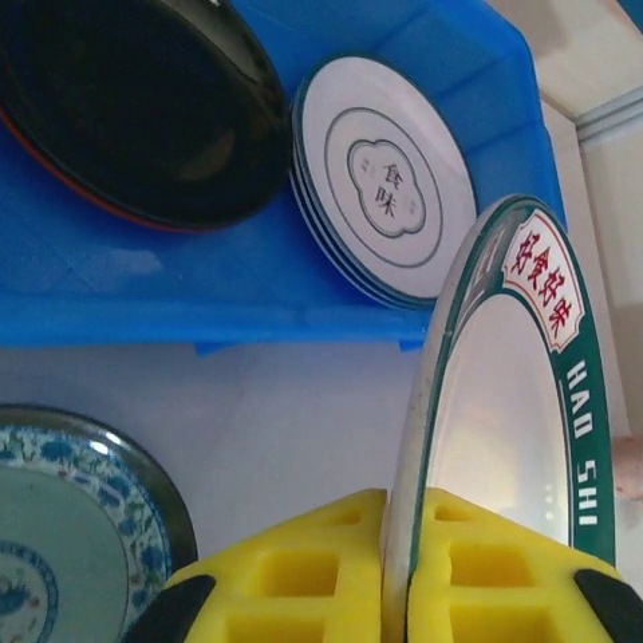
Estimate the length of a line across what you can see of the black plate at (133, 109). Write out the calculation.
Real span ~ 14.2 cm
Opposite edges: (0, 115), (290, 115)
Span in pixels = 290 - 0 = 290 px
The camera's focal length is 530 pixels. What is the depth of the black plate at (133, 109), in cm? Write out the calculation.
Depth = focal length * real span / span in pixels = 530 * 14.2 / 290 = 26.0 cm
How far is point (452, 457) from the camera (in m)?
0.138
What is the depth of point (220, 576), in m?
0.063
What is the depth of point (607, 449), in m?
0.206
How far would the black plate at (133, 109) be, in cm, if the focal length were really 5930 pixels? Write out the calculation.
Depth = focal length * real span / span in pixels = 5930 * 14.2 / 290 = 290.4 cm
